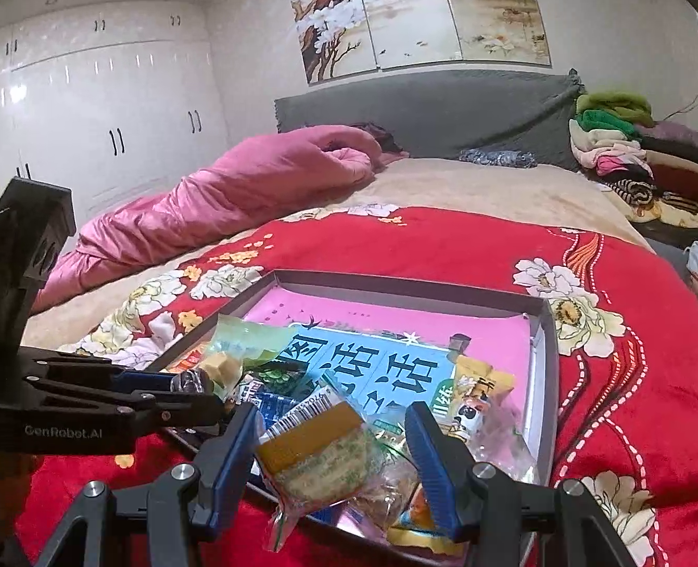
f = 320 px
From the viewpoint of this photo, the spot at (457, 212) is fifty-nine centimetres away.
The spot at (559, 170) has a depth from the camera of one hundred twenty-eight centimetres.
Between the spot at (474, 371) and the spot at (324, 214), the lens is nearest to the spot at (474, 371).
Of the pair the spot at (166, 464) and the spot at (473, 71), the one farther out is the spot at (473, 71).
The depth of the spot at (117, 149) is one hundred seventy-eight centimetres.
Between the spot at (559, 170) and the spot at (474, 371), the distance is one hundred sixty-two centimetres.
